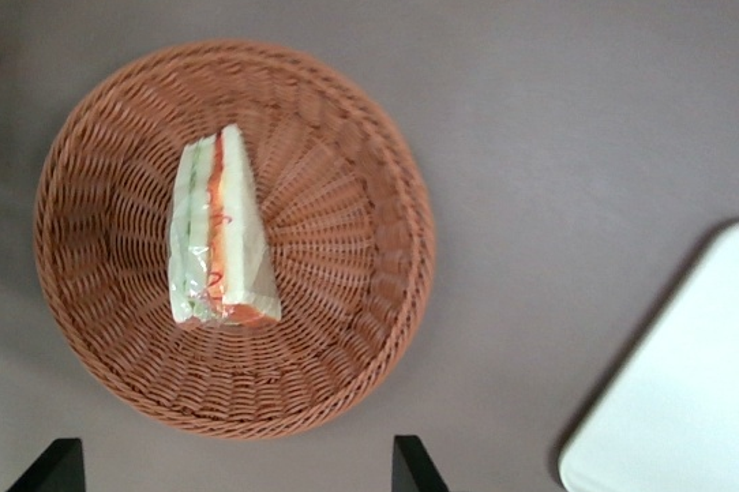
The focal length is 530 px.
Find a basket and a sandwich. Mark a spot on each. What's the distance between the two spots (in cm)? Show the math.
Basket: at (385, 156), depth ~ 35.3 cm
Sandwich: at (217, 231), depth ~ 33.2 cm
Offset in the image plane ~ 12.0 cm
Depth offset = 35.3 - 33.2 = 2.1 cm
Straight-line distance = sqrt(offset in the image plane**2 + depth offset**2) = sqrt(12.0**2 + 2.1**2) = 12.2 cm
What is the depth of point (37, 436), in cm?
49.4
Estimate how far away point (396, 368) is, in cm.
44.7
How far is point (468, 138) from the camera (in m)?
0.399
